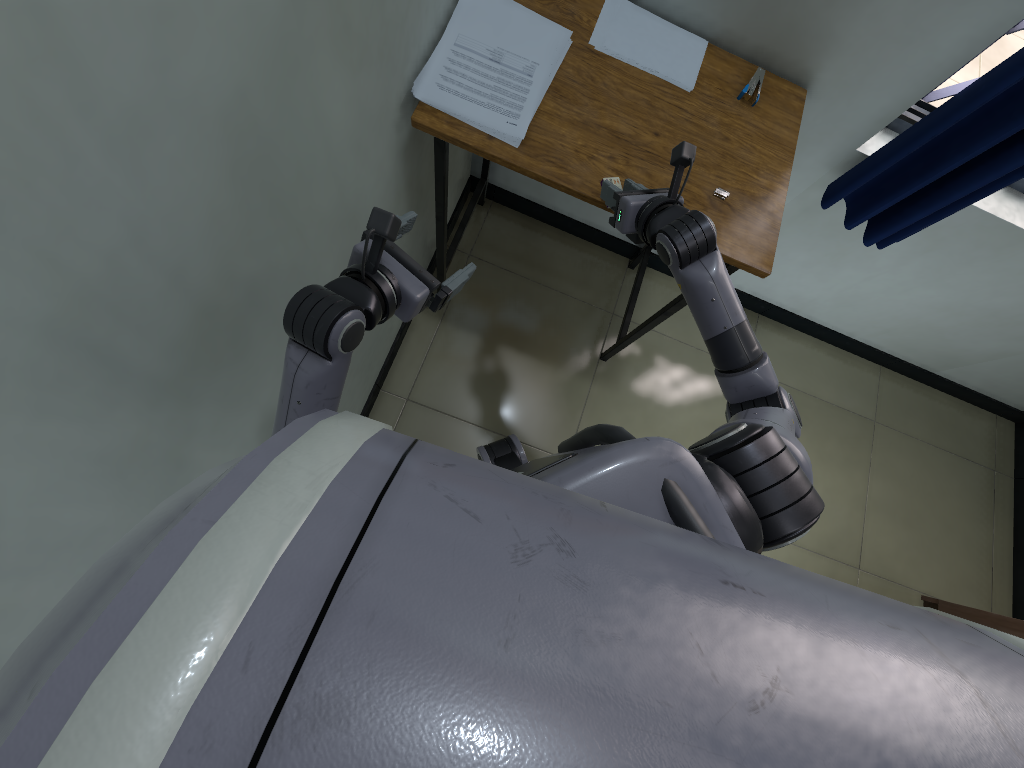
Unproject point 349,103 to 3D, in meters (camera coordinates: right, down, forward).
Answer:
(-0.228, -0.394, 0.574)

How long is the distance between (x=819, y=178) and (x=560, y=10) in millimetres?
808

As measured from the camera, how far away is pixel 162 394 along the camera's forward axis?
437 mm

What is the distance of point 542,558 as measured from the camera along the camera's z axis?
0.071 m

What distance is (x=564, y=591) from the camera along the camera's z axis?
6.7 centimetres

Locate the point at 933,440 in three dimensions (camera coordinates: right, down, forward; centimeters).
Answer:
(179.3, 24.0, 174.2)

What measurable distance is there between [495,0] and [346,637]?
1111 mm

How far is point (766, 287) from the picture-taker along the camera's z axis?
157.8cm

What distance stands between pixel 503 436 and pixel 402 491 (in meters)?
1.375

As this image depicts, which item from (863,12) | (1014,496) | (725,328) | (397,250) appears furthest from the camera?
(1014,496)

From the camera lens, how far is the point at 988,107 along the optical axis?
2.650 ft

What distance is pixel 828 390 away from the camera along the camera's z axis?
170.7 cm

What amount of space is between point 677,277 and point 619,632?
22.57 inches

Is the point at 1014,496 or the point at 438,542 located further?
the point at 1014,496

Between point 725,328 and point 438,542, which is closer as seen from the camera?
point 438,542

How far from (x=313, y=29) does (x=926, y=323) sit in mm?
1999

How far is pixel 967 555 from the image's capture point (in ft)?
5.414

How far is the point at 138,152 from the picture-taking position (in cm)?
31.6

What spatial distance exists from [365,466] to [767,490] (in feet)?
1.132

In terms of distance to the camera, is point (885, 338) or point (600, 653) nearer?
point (600, 653)

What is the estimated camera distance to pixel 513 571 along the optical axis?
6.7cm

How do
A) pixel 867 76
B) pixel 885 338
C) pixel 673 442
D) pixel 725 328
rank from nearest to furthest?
1. pixel 673 442
2. pixel 725 328
3. pixel 867 76
4. pixel 885 338

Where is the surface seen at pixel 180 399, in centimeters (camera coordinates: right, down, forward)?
(-37.8, 1.8, 46.7)
